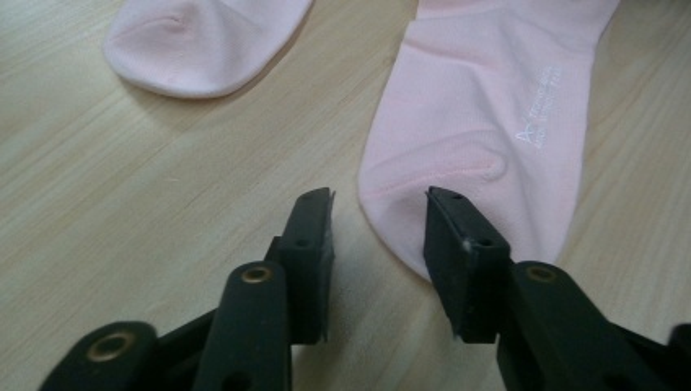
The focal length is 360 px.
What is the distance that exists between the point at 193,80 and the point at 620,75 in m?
0.183

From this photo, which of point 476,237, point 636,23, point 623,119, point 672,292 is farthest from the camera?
point 636,23

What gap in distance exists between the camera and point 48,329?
0.332ft

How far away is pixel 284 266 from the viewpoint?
0.071 m

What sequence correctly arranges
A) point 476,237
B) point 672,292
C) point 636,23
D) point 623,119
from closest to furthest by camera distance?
point 476,237
point 672,292
point 623,119
point 636,23

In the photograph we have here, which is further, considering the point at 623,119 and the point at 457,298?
the point at 623,119

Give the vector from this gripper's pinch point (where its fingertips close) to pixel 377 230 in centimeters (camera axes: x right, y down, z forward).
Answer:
(0.1, 0.4, 0.1)

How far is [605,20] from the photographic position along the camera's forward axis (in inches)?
6.70

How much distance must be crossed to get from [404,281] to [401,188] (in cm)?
2.9

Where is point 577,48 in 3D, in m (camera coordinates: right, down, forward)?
(0.106, -0.068, 0.160)

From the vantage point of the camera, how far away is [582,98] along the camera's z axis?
0.148m

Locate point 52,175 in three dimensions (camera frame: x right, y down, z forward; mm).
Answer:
(-103, -7, 124)

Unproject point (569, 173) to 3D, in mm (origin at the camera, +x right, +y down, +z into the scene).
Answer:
(84, -8, 131)

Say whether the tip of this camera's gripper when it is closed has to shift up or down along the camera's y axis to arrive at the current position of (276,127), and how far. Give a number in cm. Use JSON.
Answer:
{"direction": "up", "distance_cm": 3.3}

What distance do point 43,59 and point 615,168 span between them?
0.237 m

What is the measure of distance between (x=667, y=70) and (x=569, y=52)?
45 mm

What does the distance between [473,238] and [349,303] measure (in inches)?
1.83

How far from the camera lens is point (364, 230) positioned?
0.117m

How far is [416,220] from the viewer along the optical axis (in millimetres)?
102

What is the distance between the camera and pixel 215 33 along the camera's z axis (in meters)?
0.140

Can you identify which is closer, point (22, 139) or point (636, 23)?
point (22, 139)

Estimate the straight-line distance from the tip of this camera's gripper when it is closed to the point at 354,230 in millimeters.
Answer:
9

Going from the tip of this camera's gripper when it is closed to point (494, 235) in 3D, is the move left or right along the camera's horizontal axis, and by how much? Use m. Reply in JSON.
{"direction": "right", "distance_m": 0.023}

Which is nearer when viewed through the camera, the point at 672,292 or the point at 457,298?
the point at 457,298

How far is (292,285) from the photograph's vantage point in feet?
0.235

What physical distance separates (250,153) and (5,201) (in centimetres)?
8.3

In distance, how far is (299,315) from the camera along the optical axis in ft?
0.238
